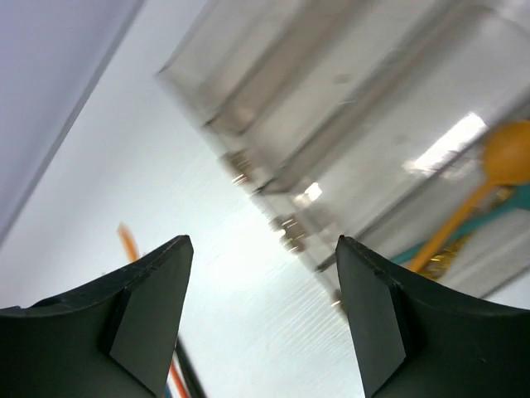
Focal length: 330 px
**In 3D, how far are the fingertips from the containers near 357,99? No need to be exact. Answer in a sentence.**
The gap from the gripper tips to the containers near 357,99 is around 196 millimetres.

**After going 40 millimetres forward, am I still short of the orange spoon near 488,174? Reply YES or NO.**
YES

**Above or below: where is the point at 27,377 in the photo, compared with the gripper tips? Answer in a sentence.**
The point at 27,377 appears below the gripper tips in the photo.

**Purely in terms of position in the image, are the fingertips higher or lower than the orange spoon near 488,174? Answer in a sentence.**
The fingertips are lower in the image.

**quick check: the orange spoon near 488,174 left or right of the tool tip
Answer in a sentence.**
Aligning the TCP with the orange spoon near 488,174 requires a shift to the right.

